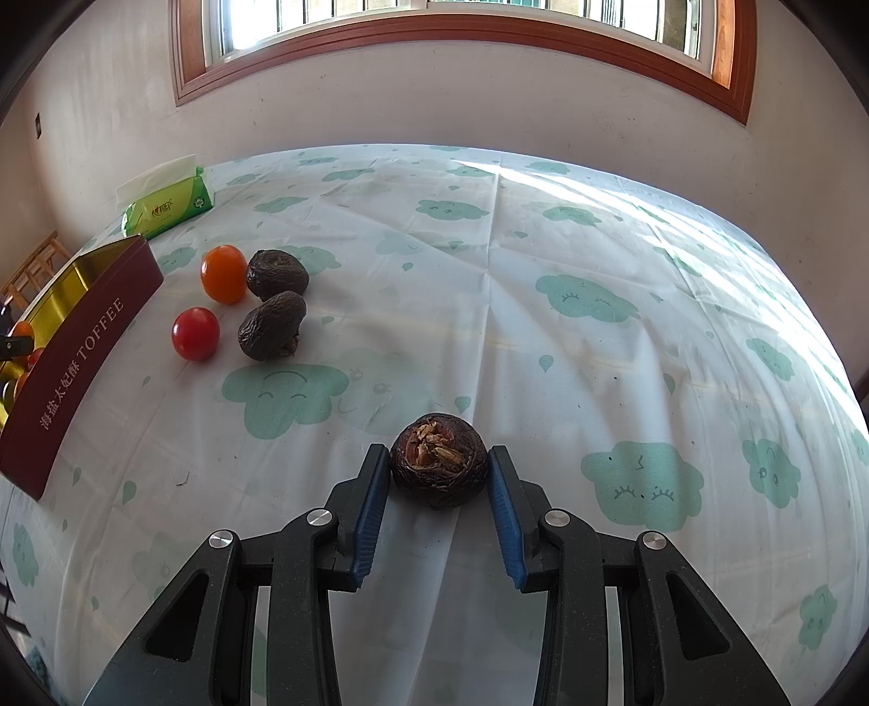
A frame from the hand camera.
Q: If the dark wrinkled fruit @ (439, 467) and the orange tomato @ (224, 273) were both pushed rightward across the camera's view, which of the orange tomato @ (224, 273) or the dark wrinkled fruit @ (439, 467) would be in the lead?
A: the dark wrinkled fruit
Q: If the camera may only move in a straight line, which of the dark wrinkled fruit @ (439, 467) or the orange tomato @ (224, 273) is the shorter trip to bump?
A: the dark wrinkled fruit
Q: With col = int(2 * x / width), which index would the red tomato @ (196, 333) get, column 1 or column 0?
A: column 0
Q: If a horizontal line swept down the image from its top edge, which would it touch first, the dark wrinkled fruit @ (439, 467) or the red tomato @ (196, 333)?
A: the red tomato
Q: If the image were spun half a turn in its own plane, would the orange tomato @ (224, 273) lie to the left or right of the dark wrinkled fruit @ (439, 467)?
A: right
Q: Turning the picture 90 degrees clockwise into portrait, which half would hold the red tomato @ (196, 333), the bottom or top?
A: top
